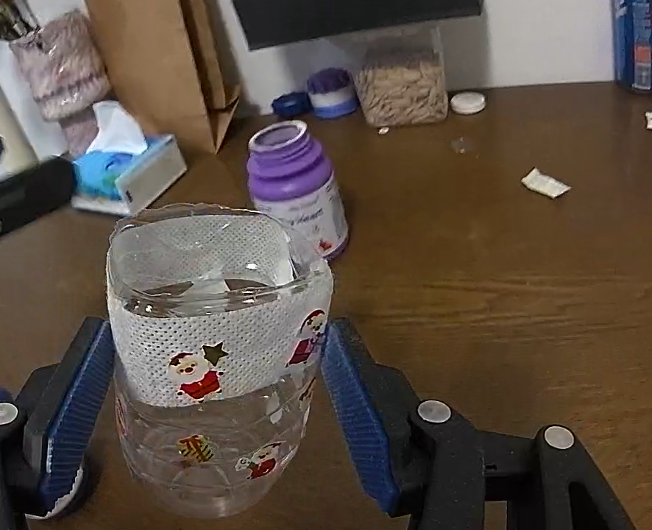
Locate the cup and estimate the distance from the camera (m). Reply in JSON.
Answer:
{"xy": [216, 355], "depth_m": 0.104}

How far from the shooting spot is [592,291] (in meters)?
0.264

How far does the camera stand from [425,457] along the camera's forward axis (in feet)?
0.266

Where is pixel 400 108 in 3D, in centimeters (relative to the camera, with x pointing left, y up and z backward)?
(-8.7, 16.7, -47.3)

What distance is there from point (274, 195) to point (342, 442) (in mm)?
167

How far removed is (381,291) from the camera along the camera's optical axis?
0.313 meters

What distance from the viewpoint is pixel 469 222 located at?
13.56 inches

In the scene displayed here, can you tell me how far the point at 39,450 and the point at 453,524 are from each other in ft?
0.227

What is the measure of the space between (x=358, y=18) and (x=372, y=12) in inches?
0.66

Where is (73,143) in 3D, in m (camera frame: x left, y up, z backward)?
(0.394, 0.188, -0.615)

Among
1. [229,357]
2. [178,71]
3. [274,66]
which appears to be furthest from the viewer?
[274,66]

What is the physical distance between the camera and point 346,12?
0.382 metres

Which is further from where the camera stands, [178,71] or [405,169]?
[178,71]

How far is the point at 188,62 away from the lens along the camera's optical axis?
1.612 ft

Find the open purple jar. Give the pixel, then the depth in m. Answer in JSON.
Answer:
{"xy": [298, 199], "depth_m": 0.306}

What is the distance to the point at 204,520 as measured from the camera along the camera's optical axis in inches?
8.25

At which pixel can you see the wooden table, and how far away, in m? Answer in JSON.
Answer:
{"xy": [555, 369], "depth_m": 0.234}

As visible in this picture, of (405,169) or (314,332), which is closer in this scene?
(314,332)

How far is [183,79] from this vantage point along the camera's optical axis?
0.506 metres

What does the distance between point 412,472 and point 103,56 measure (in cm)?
68.7
